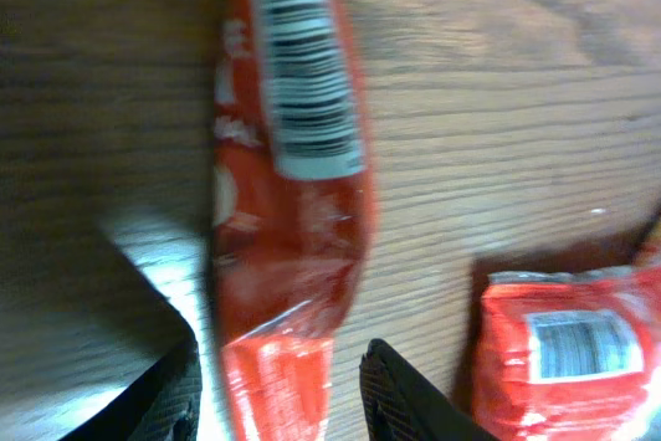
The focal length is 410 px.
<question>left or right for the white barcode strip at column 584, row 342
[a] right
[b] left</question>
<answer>[a] right</answer>
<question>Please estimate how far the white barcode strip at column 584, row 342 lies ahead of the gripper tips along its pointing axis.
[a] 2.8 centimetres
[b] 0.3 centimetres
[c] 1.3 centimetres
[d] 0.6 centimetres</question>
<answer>[a] 2.8 centimetres</answer>
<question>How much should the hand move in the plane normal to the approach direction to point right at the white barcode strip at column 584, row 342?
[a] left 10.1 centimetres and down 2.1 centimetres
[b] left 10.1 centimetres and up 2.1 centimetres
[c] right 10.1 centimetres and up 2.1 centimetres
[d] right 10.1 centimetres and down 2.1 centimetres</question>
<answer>[d] right 10.1 centimetres and down 2.1 centimetres</answer>
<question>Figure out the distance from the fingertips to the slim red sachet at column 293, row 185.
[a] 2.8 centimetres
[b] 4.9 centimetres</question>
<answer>[b] 4.9 centimetres</answer>
